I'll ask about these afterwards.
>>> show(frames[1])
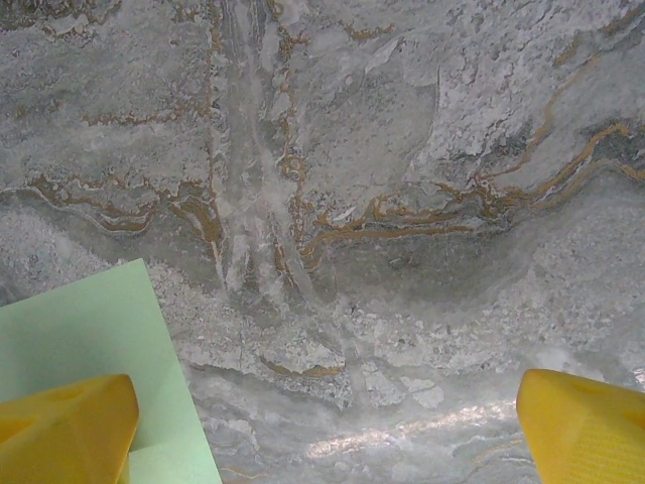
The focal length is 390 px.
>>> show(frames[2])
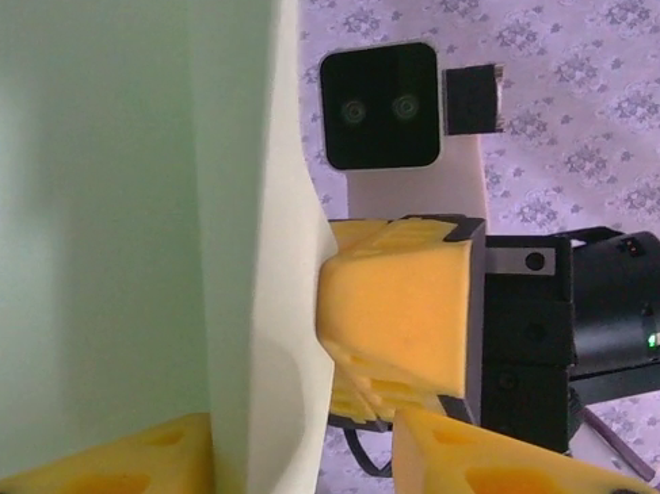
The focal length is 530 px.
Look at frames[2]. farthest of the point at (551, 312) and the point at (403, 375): the point at (551, 312)
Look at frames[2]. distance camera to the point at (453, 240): 12 cm
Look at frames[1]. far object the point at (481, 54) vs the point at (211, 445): the point at (211, 445)
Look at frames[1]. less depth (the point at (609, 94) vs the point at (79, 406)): the point at (79, 406)
